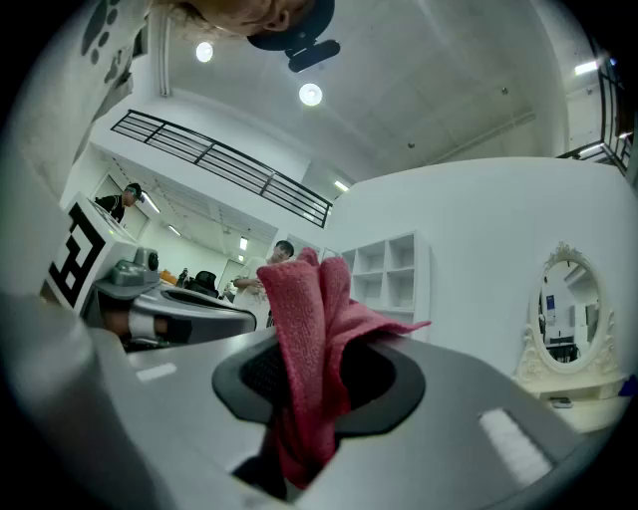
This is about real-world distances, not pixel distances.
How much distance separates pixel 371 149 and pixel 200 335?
5433 millimetres

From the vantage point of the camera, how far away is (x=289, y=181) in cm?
349.3

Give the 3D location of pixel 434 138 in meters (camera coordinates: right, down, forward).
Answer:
(3.243, -3.266, 3.114)

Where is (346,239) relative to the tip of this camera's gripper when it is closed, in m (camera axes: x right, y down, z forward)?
(0.409, -0.248, 2.370)

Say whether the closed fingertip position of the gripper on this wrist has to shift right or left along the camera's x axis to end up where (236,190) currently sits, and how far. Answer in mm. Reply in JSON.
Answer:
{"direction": "left", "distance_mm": 1686}

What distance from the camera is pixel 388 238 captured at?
133.2 centimetres

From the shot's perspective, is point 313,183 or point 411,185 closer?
point 411,185

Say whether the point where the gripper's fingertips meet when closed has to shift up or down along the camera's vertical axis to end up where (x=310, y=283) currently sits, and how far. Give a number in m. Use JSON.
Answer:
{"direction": "up", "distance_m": 0.033}

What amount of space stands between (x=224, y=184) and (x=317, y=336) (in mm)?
3373

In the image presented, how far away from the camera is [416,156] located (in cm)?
382.9

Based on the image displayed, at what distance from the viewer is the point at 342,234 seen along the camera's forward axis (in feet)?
8.782

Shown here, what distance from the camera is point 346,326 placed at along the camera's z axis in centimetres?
8.9

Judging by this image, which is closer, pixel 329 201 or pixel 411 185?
pixel 411 185

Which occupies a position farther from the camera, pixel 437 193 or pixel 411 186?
pixel 411 186

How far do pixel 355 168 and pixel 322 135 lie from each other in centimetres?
151.2

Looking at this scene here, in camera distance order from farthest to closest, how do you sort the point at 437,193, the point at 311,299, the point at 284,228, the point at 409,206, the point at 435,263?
1. the point at 284,228
2. the point at 409,206
3. the point at 437,193
4. the point at 435,263
5. the point at 311,299

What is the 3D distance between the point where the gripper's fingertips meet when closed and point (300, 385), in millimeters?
46

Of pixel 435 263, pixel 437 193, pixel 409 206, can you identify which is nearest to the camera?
pixel 435 263

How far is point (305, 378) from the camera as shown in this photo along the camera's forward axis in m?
0.071

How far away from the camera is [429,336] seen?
2.903 feet

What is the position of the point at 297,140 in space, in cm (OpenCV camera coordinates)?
(-75.7, -336.6, 392.7)

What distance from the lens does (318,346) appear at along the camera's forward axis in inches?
3.11

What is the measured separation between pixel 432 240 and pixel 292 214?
8.672 feet

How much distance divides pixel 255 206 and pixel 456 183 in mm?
3102

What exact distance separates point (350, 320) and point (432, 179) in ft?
6.397

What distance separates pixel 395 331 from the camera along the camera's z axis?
0.272 feet

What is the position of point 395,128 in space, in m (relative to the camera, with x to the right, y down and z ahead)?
(2.079, -3.496, 3.312)
